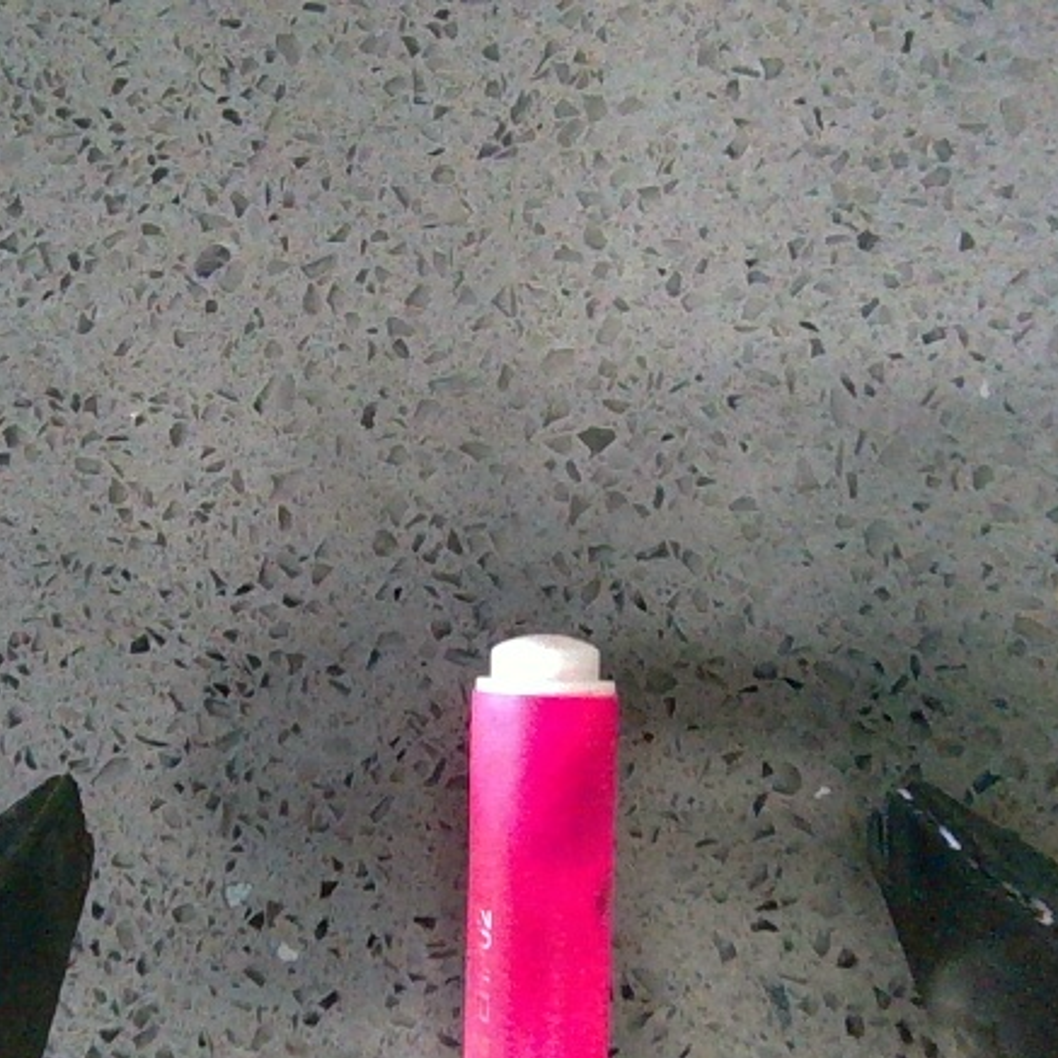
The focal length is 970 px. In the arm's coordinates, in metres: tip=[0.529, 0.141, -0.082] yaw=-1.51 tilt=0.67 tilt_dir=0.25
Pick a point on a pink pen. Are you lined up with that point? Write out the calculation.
Pink pen: pixel (543, 972)
Spot straight below the gripper: (461, 808)
Gap right in the image: about 0.009 m
Gap up in the image: about -0.016 m
Image right, in the arm's axes = (cos(yaw), sin(yaw)) = (cos(-1.51), sin(-1.51)) = (0.061, -0.998)
Image up, in the arm's axes = (-sin(yaw), cos(yaw)) = (0.998, 0.061)
Move = gap right * image right + gap up * image up = 0.009 * (0.061, -0.998) + (-0.016) * (0.998, 0.061) = (-0.015, -0.010) m
Goal = tip + move = (0.529, 0.141) + (-0.015, -0.010) = (0.514, 0.131) m
Distance to move = sqrt((-0.015)^2 + (-0.010)^2) = 0.018 m
Lined up (within 0.02 m)? 0.018 < 0.02, so yes
